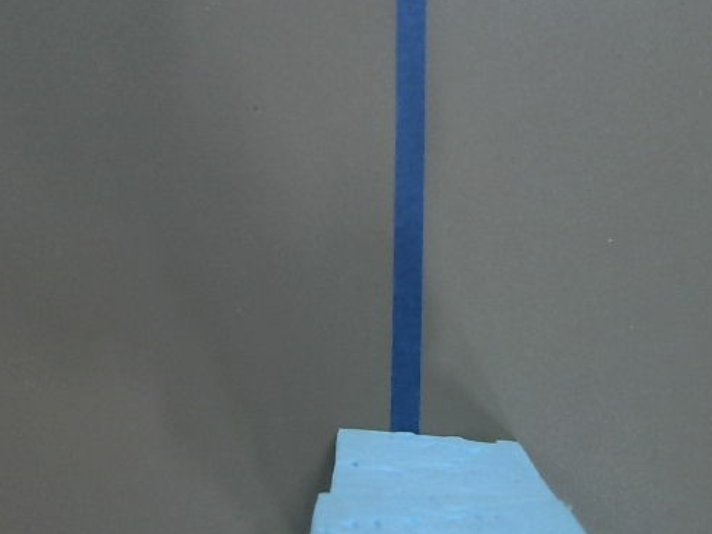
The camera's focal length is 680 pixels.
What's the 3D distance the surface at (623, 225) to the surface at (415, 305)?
Looks like 0.076 m.
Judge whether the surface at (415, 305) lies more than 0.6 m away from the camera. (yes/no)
no
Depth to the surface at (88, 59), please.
The surface at (88, 59) sits about 0.228 m away.
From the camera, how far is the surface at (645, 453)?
Its depth is about 0.230 m.
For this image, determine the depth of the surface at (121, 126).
Close to 0.229 m.
